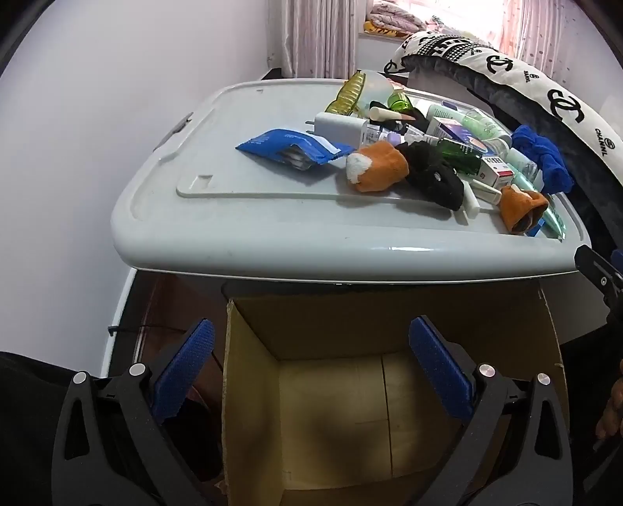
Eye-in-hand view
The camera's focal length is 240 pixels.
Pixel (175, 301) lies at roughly 0.513 m from the camera.
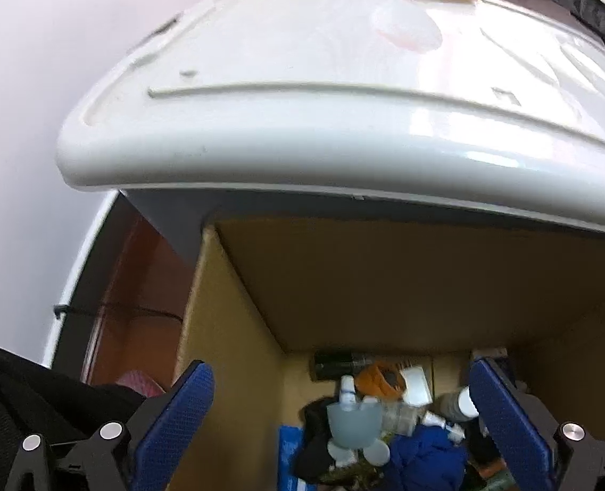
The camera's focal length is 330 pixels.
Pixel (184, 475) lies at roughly 0.128 m from the camera.
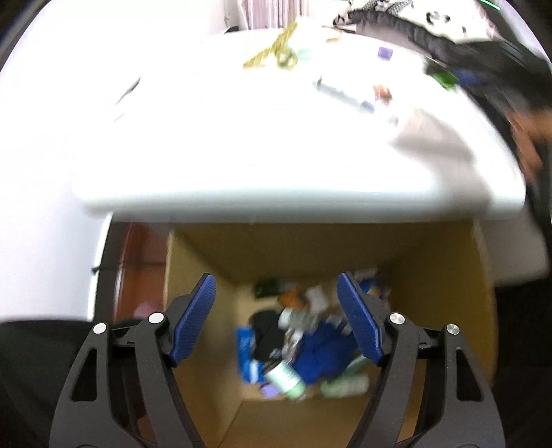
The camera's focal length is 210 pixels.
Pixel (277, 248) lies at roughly 0.287 m from the camera.
